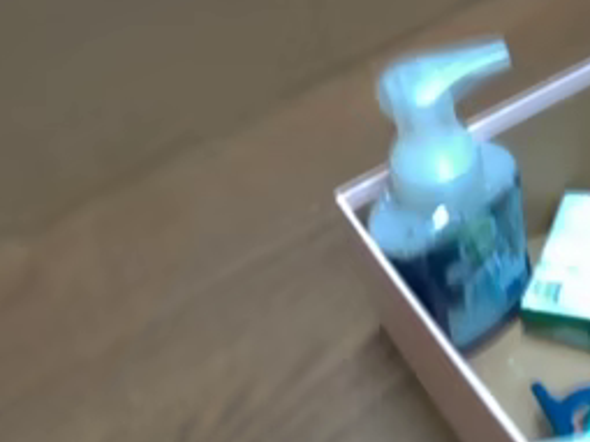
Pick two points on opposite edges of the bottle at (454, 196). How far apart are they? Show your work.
Physical span ≈ 6.8 cm
Opposite edges: (375, 204), (518, 191)
Span in pixels = √((518 − 375)² + (204 − 191)²) = 144 px
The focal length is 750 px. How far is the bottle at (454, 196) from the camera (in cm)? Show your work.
Distance from the camera = focal length × physical span ÷ span in pixels = 750 × 6.8 ÷ 144 = 35.4 cm
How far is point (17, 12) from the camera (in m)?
0.498
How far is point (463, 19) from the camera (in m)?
0.636
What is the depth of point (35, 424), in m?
0.452
